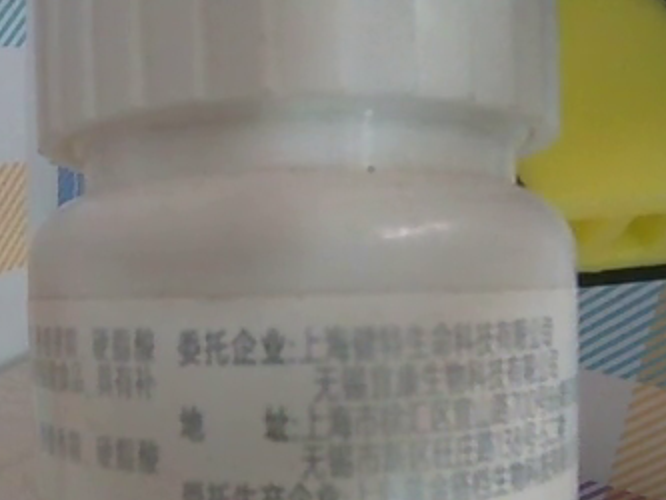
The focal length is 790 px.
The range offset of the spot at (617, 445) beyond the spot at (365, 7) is 0.54 m.
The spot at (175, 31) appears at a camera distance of 0.06 m.
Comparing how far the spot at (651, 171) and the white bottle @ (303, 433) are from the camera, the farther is the spot at (651, 171).
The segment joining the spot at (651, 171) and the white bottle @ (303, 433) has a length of 0.06 m.
